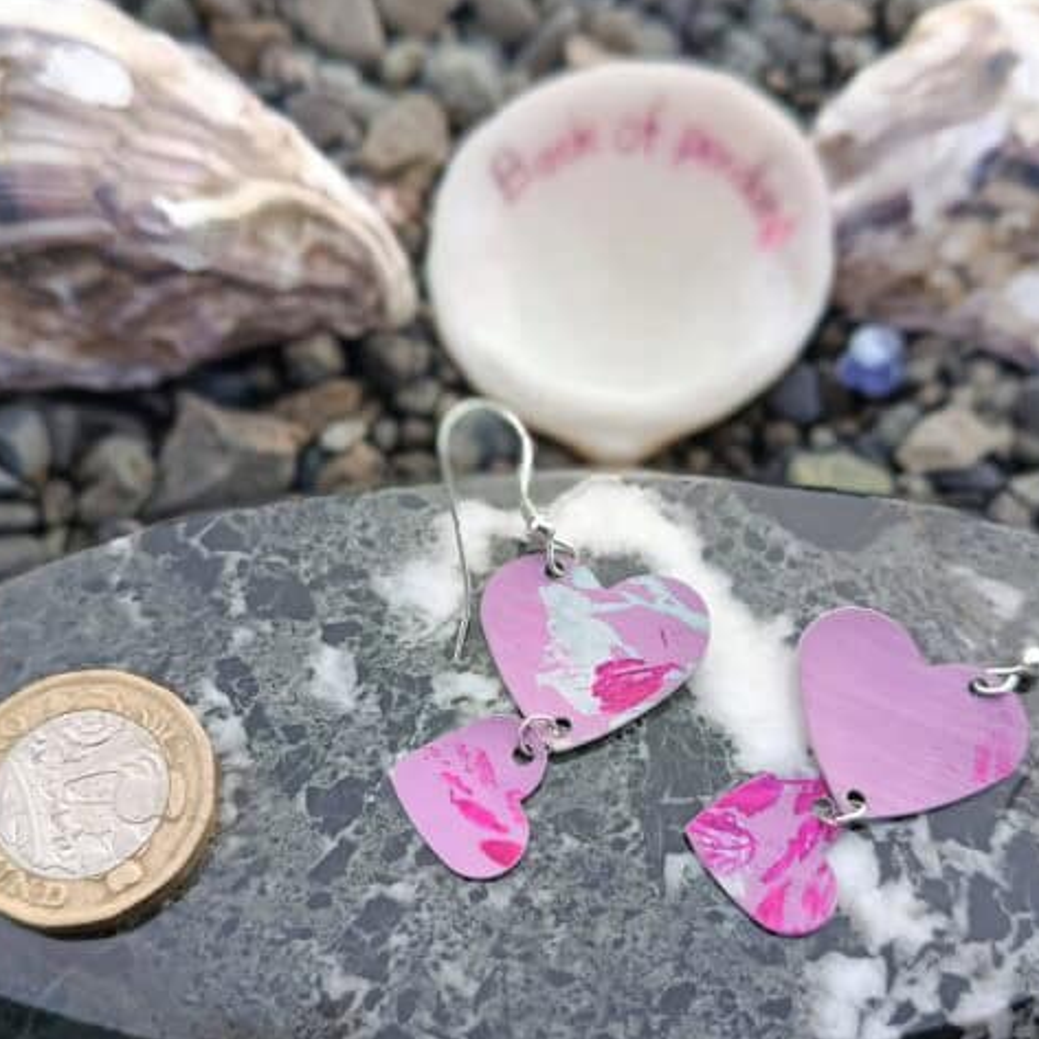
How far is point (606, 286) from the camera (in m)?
0.158
